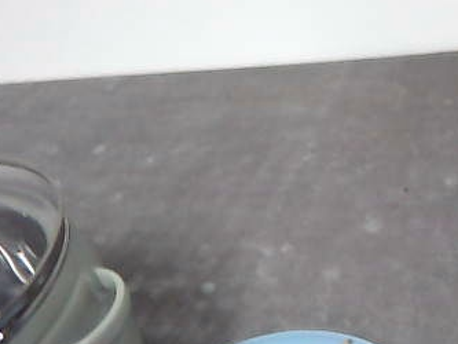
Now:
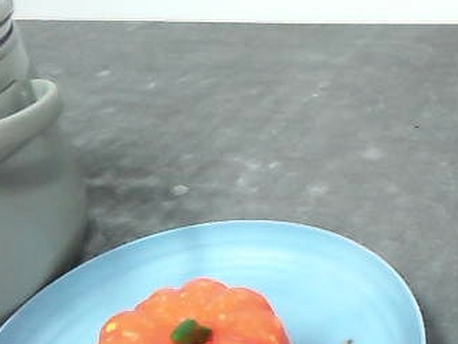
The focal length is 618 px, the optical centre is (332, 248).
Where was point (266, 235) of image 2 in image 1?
out of view
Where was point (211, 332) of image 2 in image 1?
out of view
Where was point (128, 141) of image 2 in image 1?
[146, 233]
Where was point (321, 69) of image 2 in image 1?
[305, 125]
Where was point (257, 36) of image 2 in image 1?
[236, 86]
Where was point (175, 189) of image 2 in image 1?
[203, 287]
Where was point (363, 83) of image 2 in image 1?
[348, 138]
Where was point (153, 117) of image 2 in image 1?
[162, 202]
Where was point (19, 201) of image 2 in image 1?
out of view
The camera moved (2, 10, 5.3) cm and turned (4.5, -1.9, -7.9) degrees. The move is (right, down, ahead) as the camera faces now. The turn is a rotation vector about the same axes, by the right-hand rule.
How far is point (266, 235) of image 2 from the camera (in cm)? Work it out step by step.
Same point in image 1: out of view, so can't triangulate
Depth: about 35.1 cm
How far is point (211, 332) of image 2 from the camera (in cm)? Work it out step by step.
Same point in image 1: out of view, so can't triangulate
Depth: about 23.4 cm
